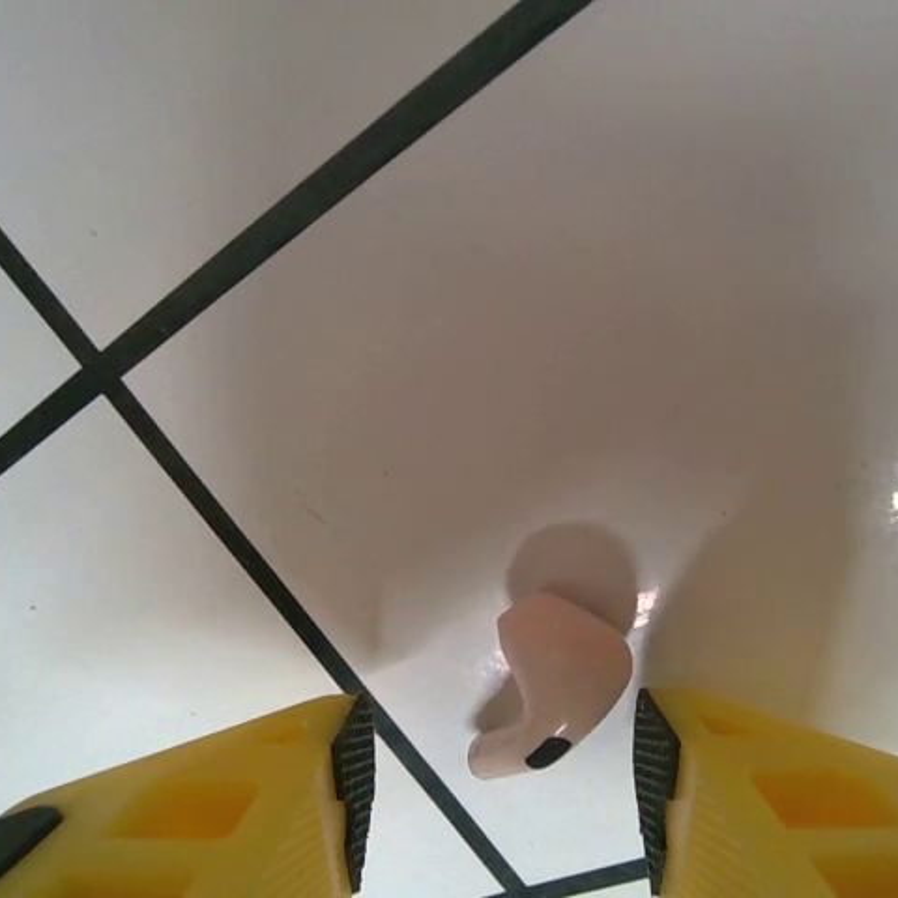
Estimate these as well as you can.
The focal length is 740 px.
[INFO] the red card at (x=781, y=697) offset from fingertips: not visible
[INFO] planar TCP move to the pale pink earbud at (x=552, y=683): right by 0.6 centimeters; up by 0.9 centimeters
